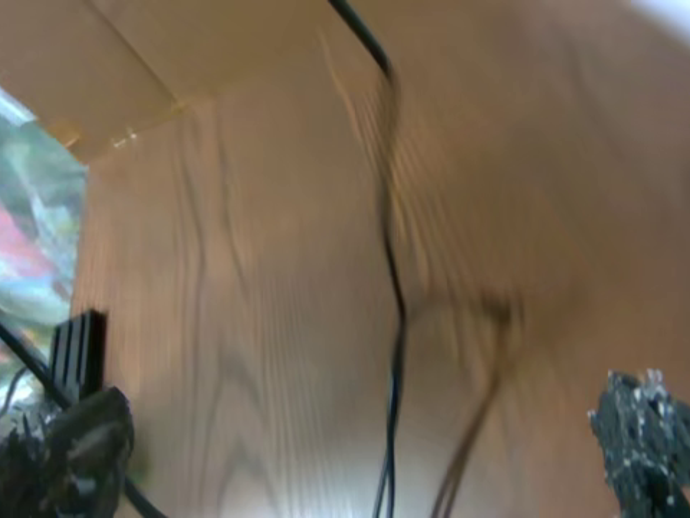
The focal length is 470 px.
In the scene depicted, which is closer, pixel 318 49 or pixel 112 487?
pixel 112 487

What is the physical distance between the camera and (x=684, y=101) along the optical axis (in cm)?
44.0

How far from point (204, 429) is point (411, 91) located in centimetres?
46.5

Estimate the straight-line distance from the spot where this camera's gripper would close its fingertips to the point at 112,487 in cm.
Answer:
4.6

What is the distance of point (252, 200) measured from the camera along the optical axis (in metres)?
0.604

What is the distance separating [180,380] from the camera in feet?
1.642

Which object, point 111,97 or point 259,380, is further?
point 111,97

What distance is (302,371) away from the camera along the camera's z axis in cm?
45.0

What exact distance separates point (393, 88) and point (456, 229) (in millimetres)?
250

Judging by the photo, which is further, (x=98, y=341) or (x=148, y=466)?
(x=98, y=341)

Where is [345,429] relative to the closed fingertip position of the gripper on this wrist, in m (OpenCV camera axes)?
(0.000, 0.113, 0.310)

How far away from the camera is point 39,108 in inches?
29.51

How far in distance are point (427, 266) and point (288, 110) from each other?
1.162ft

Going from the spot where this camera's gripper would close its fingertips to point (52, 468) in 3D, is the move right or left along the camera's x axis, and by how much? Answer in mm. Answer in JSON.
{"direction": "left", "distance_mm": 46}

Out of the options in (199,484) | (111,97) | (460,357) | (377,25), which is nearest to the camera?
(460,357)

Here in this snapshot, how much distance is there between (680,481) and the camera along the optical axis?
69 millimetres

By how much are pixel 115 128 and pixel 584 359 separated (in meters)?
0.791

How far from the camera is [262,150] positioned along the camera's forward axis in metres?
0.651

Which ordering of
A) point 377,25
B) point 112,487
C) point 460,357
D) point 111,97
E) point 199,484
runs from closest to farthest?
point 112,487 → point 460,357 → point 199,484 → point 377,25 → point 111,97

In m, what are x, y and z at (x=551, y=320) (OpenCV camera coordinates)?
(0.172, 0.051, 0.385)

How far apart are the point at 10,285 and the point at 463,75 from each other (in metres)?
1.034

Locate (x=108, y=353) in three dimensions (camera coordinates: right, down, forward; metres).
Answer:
(-0.284, 0.113, 0.562)

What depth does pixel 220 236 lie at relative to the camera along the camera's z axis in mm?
593

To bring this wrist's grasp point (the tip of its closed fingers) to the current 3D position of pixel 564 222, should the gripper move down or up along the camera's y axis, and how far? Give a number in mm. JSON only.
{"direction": "up", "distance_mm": 68}

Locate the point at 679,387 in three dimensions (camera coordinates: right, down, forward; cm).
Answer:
(23.9, 9.2, 32.7)

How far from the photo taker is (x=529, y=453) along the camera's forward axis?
0.342 metres

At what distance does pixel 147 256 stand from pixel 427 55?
1.521ft
